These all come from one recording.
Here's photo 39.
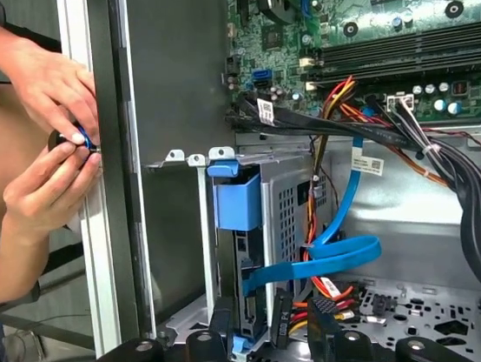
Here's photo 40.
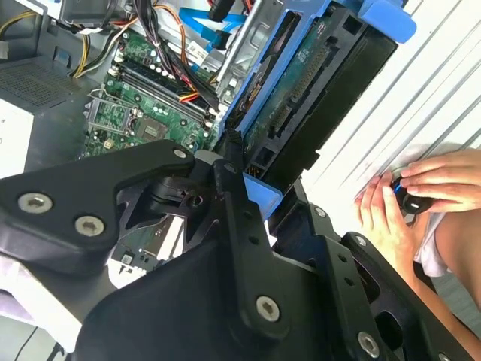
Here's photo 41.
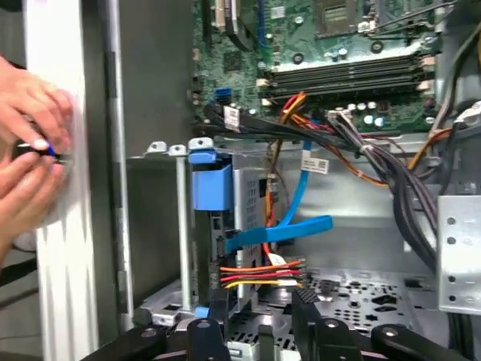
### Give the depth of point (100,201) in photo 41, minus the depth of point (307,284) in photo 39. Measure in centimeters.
-5.1 cm

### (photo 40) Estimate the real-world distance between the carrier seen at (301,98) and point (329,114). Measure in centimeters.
1.2 cm

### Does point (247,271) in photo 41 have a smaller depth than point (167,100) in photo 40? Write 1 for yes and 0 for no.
1

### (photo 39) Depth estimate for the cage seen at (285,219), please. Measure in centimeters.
22.5 cm

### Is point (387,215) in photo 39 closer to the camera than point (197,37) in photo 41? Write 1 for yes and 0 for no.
1

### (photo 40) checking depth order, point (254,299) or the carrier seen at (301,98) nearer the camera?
Point (254,299)

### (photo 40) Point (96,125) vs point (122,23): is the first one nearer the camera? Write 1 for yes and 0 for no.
0

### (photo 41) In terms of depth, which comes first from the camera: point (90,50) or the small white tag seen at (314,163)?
Point (90,50)

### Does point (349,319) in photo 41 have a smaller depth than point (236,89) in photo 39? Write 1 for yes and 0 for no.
1

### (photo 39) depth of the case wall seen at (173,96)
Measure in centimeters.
26.2 cm

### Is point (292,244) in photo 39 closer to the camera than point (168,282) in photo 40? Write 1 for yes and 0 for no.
0

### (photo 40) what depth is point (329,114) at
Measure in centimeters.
11.0 cm

